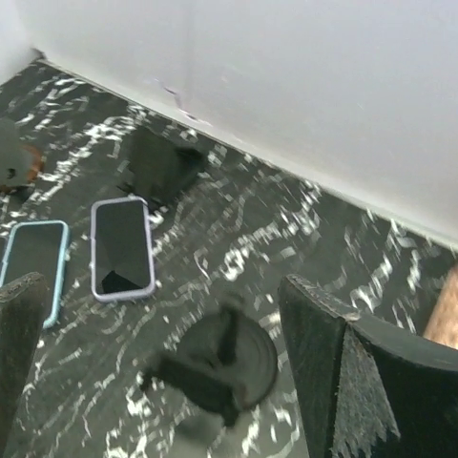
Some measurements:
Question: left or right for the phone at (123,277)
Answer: Left.

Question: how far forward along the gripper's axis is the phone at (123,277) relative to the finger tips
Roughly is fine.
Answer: Approx. 20 centimeters.

